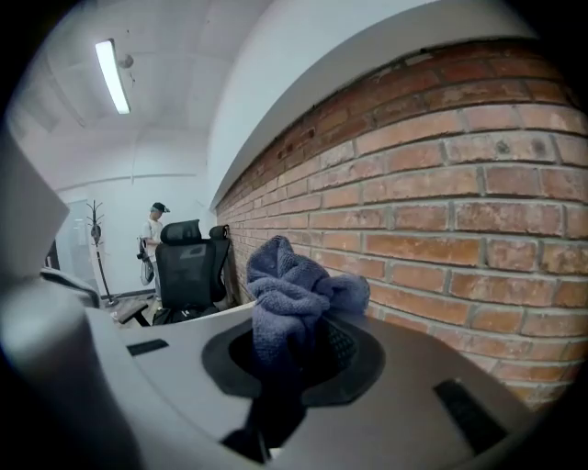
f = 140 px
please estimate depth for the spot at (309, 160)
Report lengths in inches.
Estimated at 16.8 in.

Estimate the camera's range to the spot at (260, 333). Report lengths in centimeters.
6.4 cm.

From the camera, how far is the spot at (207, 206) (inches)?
Around 98.4 in.

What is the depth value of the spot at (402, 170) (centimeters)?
Roughly 22.4 cm.

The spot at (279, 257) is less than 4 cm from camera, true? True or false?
false

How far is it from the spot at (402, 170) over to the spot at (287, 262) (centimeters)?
The distance is about 29.5 cm.

